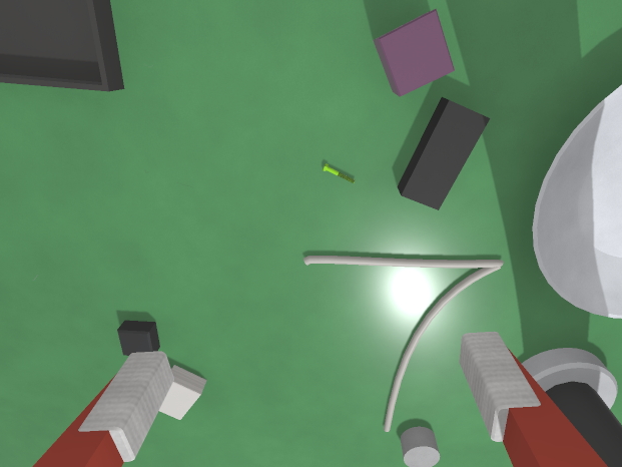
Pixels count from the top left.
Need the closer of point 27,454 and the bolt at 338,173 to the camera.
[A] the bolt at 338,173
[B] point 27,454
A
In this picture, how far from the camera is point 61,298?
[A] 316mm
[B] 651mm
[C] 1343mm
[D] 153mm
A
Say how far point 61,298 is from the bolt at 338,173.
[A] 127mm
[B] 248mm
B
